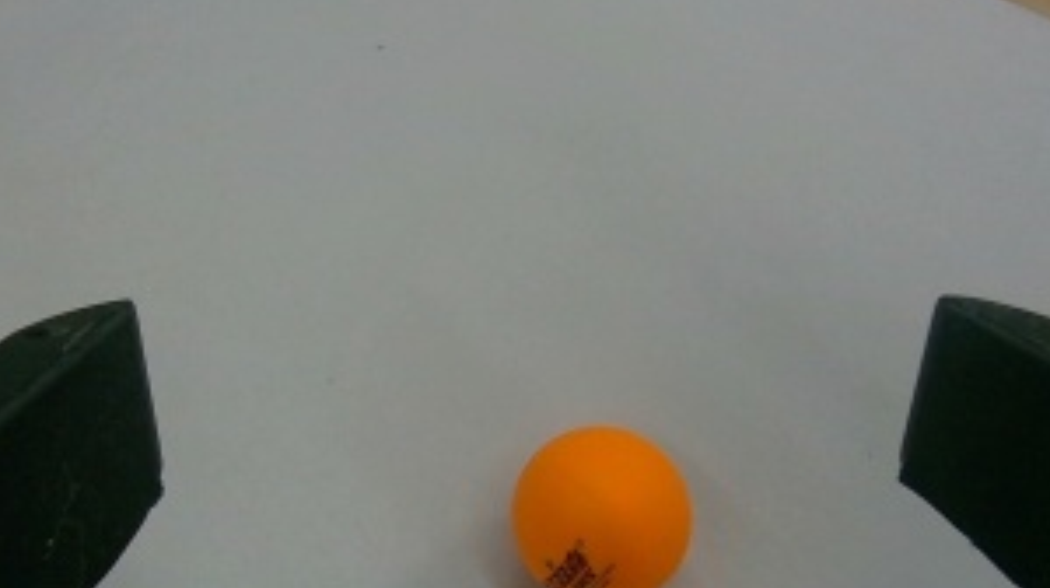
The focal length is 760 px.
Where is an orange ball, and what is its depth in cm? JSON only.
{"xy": [603, 509], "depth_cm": 15.5}
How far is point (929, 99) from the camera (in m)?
0.273
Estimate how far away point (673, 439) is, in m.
0.203
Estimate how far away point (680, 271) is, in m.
0.233
